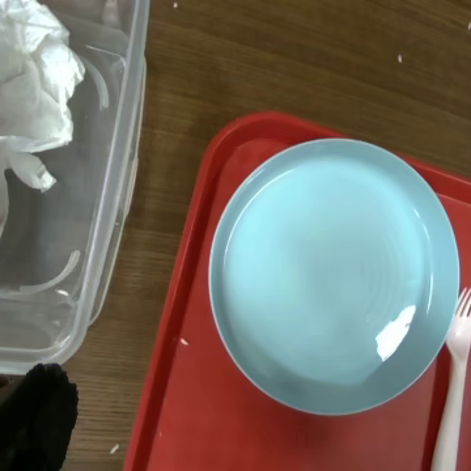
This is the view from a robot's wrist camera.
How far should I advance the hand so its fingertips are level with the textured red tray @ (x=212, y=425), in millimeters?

123 millimeters.

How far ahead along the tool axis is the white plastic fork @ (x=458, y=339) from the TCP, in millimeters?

189 millimeters.

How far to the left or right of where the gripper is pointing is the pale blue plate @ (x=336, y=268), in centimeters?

Right 4.2 centimeters.

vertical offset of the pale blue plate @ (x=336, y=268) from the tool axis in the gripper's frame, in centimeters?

Down 8.2 centimeters.

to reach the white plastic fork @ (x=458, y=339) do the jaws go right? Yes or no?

Yes.

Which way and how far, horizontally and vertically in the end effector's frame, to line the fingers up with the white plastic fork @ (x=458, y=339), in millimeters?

Right 140 millimeters / down 143 millimeters.

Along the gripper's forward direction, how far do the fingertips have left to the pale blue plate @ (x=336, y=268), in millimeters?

192 millimeters.

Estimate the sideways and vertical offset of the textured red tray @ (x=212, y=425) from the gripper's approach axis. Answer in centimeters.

Left 4.2 centimeters / down 16.0 centimeters.

